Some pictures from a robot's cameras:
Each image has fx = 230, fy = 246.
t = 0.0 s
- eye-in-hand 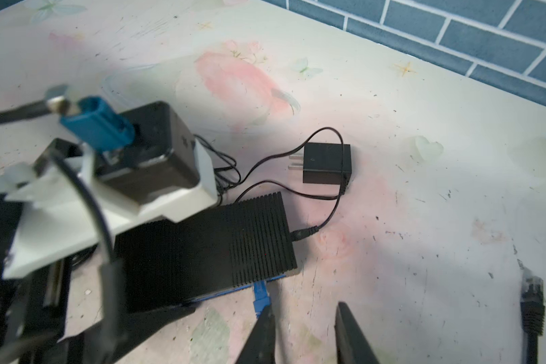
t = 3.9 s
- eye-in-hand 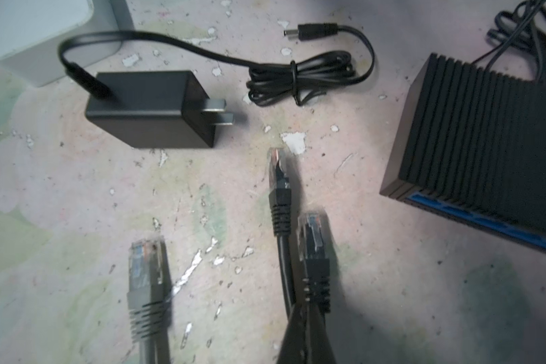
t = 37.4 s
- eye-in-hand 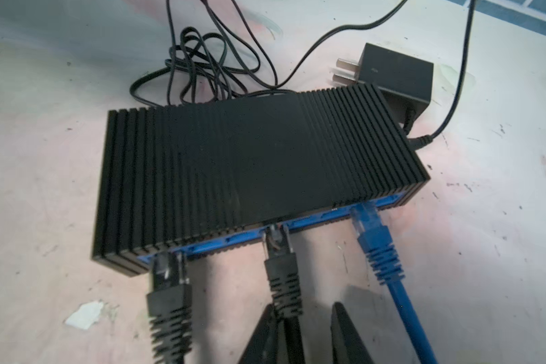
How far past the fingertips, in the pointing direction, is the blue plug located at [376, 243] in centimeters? Around 1.8 cm to go.
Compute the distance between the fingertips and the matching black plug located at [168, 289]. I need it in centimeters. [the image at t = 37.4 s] roughly 5.1 cm
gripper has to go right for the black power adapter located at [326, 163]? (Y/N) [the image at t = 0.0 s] Y
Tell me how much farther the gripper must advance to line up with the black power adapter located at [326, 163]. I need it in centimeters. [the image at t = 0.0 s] Estimated 15.0 cm.
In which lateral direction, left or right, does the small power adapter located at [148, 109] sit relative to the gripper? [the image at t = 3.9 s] Left, no doubt.
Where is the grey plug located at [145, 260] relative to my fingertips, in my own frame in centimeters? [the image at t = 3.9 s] It needs 7.8 cm left, 0.4 cm up and 2.6 cm forward.
